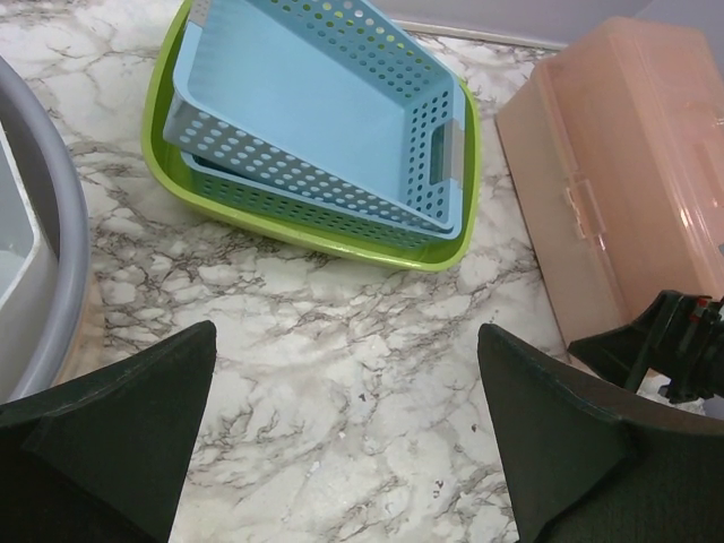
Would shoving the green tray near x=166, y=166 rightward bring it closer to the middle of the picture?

yes

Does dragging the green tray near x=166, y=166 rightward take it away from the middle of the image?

no

